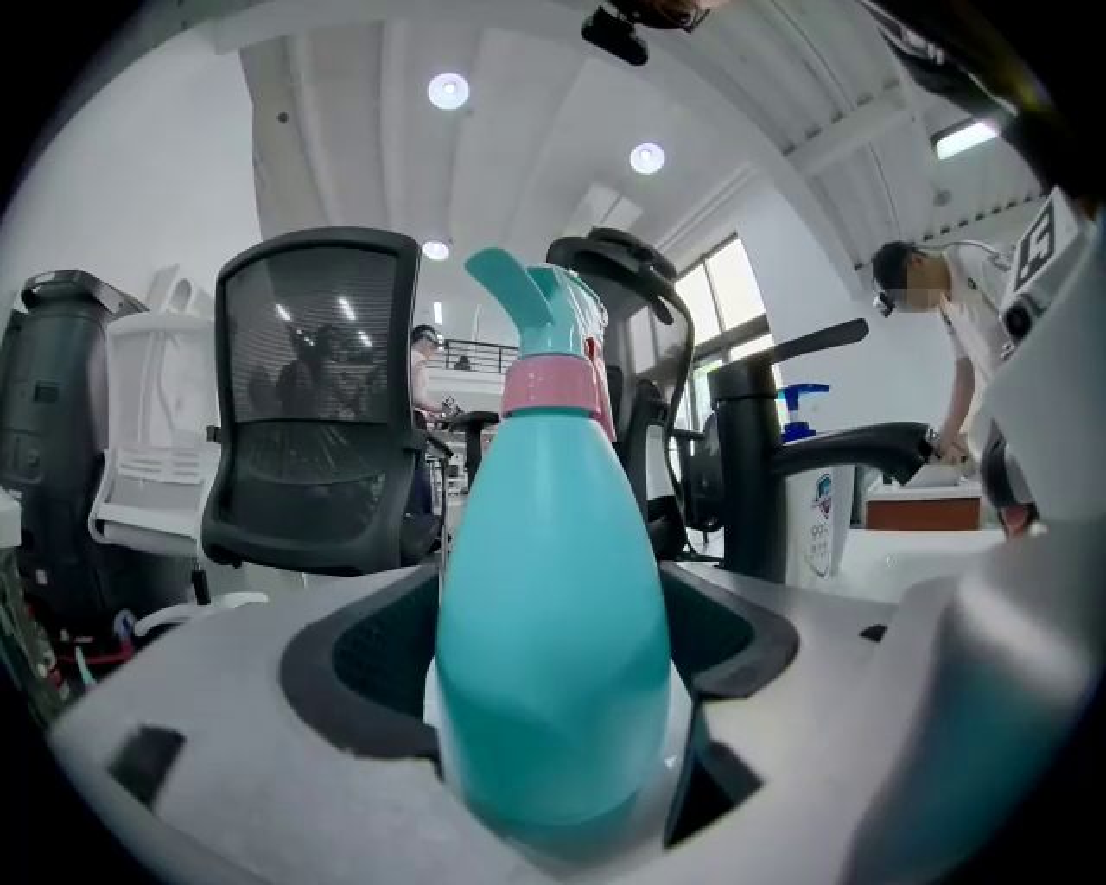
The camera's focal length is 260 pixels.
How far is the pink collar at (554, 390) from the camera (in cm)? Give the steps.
Actual size: about 3.2 cm
Edge pixels: (505, 380), (601, 400)
Apparent size = sqrt((601 - 505)^2 + (400 - 380)^2) = 98 px
Distance from the camera = focal length * actual size / apparent size = 260 * 3.2 / 98 = 8.5 cm
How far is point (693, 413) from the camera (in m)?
4.582
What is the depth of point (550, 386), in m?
0.078
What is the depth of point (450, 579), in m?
0.067
